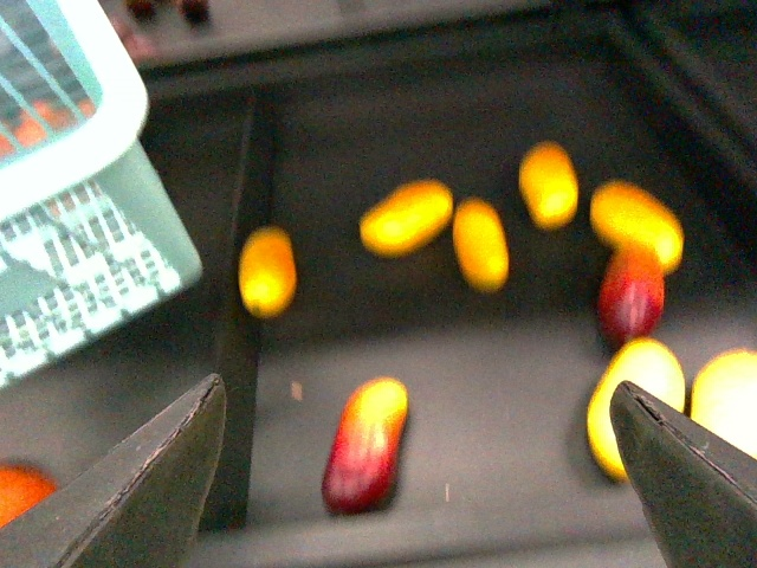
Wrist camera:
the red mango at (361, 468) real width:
56 millimeters
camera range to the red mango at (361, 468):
397 millimeters
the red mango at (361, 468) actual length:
128 millimeters
